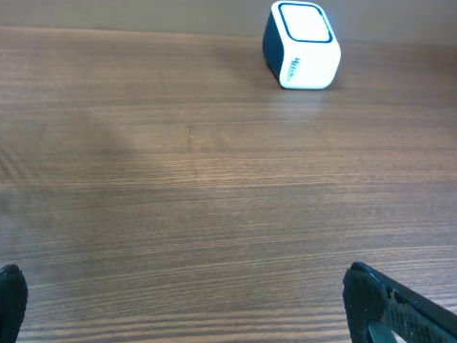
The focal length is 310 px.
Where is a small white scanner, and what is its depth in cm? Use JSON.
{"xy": [301, 47], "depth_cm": 43.1}
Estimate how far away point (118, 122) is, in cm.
36.7
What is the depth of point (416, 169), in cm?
36.1
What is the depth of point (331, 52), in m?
0.44
